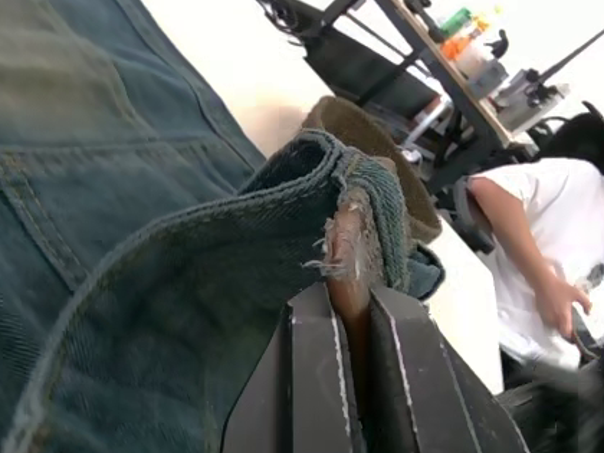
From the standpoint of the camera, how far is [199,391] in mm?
154

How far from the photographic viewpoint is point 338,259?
0.09 metres

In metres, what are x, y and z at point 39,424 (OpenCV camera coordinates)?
(-0.058, 0.043, 0.121)

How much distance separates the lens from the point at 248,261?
136 mm

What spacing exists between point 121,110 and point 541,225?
1.00 m

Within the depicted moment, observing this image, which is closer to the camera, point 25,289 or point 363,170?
point 363,170

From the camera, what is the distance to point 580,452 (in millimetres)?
166

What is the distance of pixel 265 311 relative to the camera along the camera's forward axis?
6.30 inches

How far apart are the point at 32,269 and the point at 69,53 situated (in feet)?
0.45

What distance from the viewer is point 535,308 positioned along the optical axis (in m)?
1.07

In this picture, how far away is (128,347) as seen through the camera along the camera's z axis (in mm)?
145

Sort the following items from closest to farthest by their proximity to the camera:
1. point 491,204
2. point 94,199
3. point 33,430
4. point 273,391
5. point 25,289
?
point 273,391 < point 33,430 < point 25,289 < point 94,199 < point 491,204

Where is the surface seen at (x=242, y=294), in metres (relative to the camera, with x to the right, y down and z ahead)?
(-0.016, 0.018, 0.148)

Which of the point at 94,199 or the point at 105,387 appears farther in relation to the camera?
the point at 94,199

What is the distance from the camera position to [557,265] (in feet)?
3.57

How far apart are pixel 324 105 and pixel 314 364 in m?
0.39

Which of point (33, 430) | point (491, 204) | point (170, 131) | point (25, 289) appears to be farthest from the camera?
point (491, 204)

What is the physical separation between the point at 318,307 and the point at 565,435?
12.9cm

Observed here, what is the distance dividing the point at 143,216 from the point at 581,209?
108.0 cm

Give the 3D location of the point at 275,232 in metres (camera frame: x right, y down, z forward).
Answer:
(-0.006, 0.001, 0.129)

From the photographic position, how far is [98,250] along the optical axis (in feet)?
0.62
